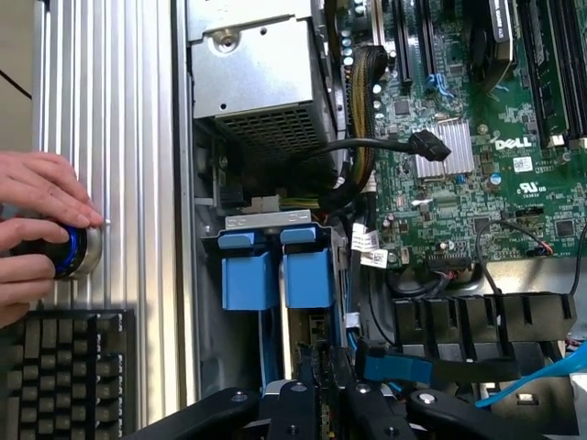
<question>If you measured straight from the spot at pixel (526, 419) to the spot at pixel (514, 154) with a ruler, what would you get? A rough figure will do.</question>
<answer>Approximately 194 mm</answer>
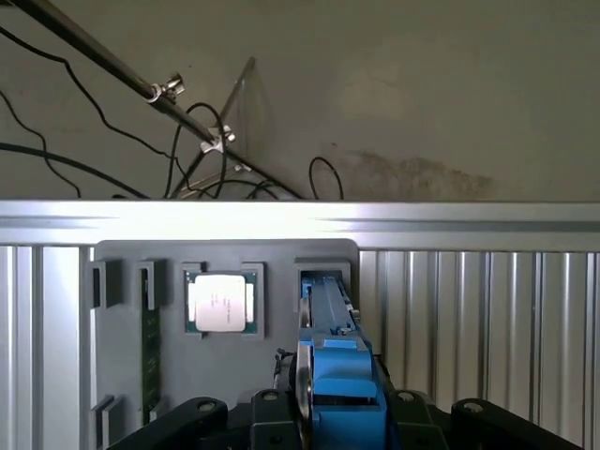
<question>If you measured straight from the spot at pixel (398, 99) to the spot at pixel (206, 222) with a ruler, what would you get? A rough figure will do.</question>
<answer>Approximately 1002 mm</answer>
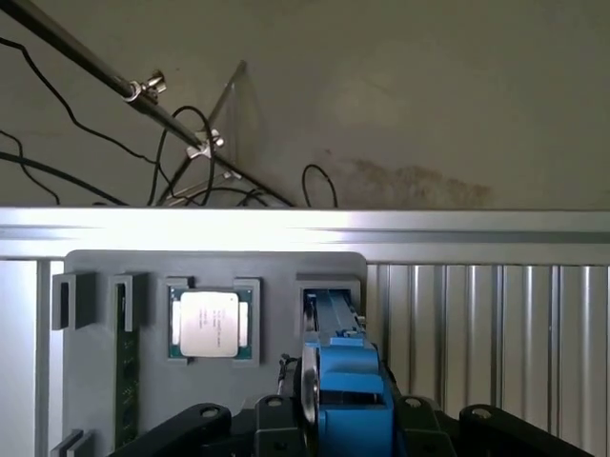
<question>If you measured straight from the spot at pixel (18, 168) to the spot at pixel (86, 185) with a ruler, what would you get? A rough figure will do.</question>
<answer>Approximately 224 mm</answer>
